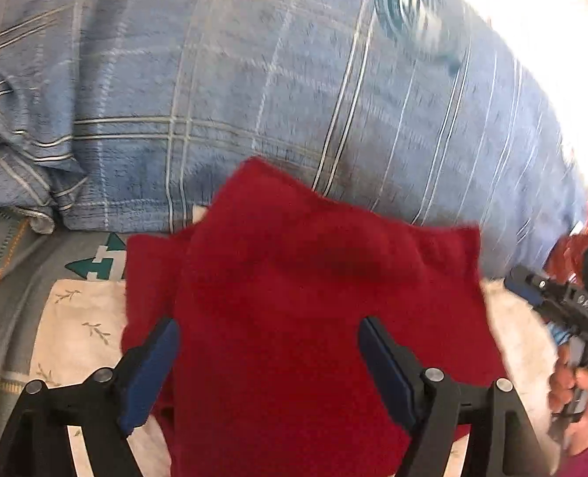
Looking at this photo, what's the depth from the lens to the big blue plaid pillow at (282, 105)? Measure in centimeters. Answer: 22.8 cm.
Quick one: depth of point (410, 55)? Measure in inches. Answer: I'd estimate 9.4 in.
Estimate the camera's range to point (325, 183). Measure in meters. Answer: 0.272 m.
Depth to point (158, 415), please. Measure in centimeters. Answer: 11.8 cm from the camera.
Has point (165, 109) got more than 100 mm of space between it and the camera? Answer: yes
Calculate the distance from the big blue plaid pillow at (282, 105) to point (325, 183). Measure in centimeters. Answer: It's about 9.0 cm.
